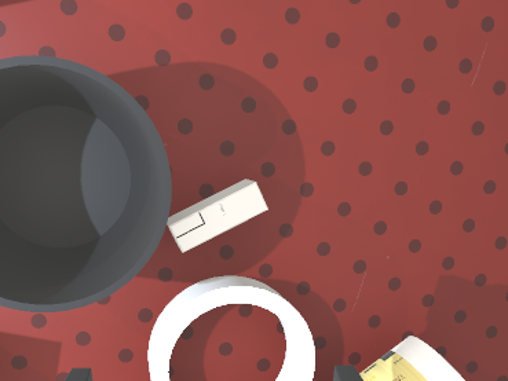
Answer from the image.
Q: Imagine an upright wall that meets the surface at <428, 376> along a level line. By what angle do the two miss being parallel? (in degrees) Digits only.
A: 35
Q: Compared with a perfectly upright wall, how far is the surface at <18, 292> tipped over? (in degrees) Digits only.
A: 1
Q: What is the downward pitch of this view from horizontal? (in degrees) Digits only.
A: 74
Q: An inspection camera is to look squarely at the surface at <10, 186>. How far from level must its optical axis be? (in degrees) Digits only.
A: 90
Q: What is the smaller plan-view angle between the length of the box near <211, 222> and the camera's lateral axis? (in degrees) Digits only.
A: 25
